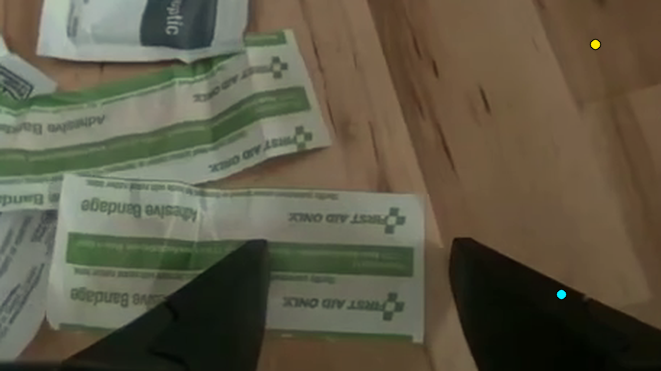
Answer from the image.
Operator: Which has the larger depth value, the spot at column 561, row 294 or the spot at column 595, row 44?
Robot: The spot at column 595, row 44
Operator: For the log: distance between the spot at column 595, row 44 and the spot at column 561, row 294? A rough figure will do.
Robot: 6 cm
